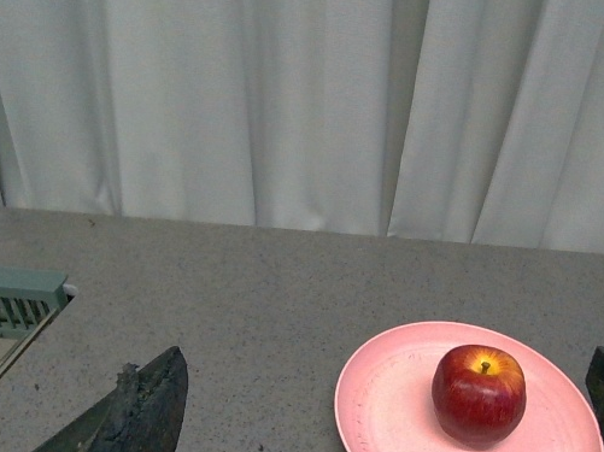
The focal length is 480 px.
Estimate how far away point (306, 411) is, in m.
0.445
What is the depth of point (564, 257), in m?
0.711
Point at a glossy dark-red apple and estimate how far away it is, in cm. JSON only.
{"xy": [480, 394], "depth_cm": 37.6}
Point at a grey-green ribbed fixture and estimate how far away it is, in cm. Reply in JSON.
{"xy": [1, 305], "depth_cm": 60.1}
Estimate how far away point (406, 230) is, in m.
0.735
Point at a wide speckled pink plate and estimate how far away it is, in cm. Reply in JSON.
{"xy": [399, 430], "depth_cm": 42.3}
